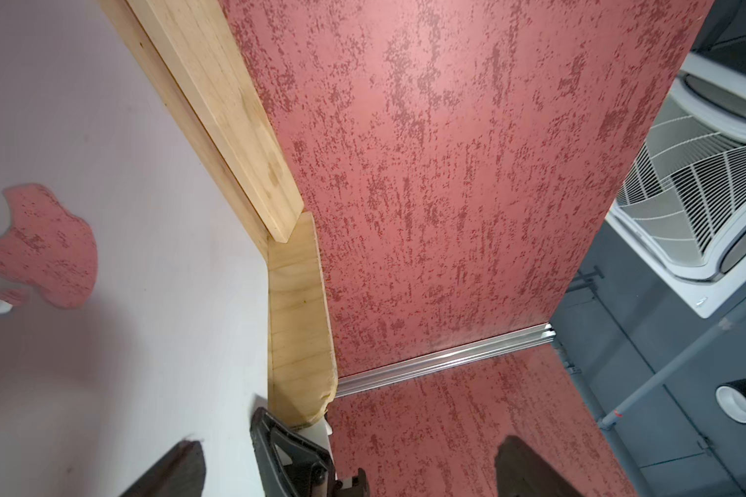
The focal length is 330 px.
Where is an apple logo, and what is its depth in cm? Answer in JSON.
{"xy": [43, 249], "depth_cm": 9.0}
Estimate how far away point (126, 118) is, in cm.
13.9
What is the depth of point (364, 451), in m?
0.784
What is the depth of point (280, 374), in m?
0.273
